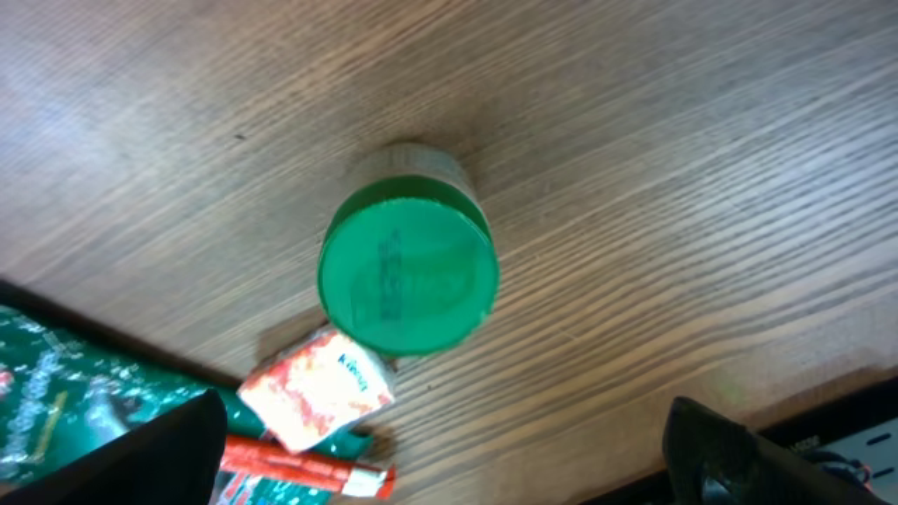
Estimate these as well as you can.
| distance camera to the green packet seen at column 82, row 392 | 0.260 m |
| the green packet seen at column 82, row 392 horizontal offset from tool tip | left by 0.210 m |
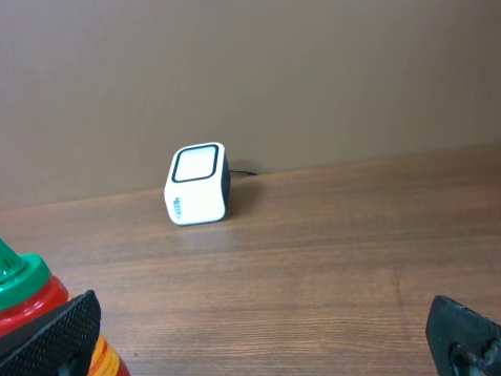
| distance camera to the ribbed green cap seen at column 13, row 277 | 0.188 m |
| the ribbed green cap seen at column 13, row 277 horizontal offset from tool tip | left by 0.140 m |
